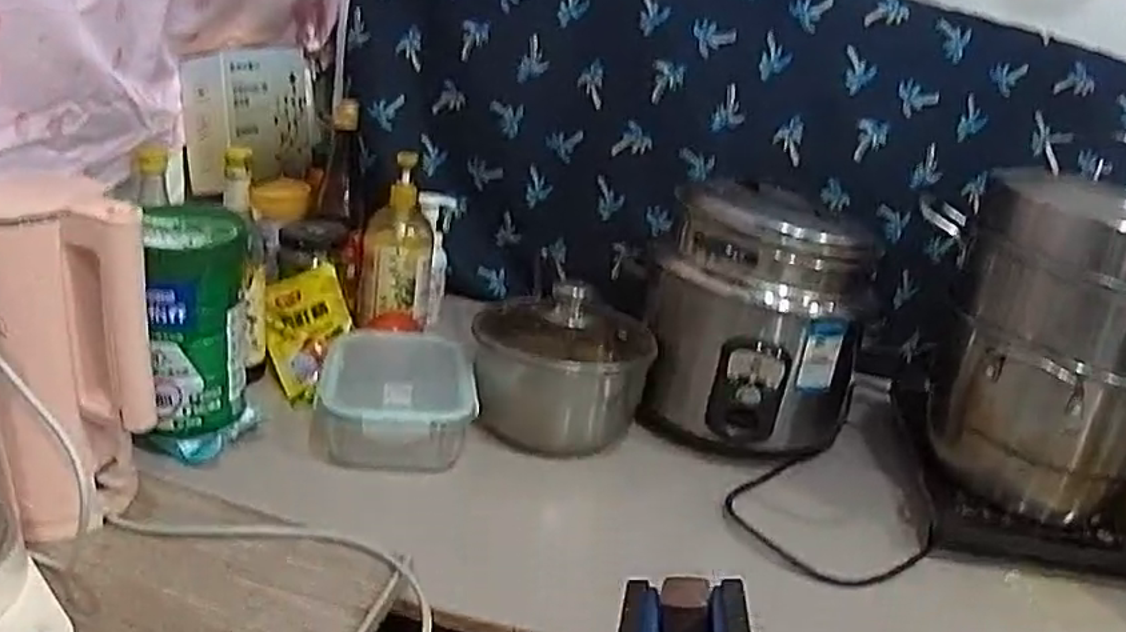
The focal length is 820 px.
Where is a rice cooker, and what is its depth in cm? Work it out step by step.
Location: (759, 310)
Edges: (650, 294), (858, 346)
Apparent size = √((858 − 650)² + (346 − 294)²) = 214 px
Physical size ≈ 22.4 cm
Depth = focal length × physical size ÷ apparent size = 820 × 22.4 ÷ 214 = 85.8 cm
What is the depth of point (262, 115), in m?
0.872
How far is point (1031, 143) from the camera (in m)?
0.967
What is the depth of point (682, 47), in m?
0.968
